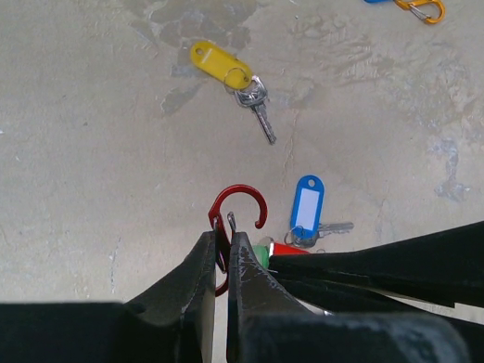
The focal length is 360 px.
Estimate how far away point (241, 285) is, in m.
0.088
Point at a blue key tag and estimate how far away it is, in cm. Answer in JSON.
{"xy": [308, 204], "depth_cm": 27.5}
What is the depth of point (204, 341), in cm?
7.4
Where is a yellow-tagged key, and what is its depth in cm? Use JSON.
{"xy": [209, 58], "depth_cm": 26.3}
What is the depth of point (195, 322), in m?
0.064
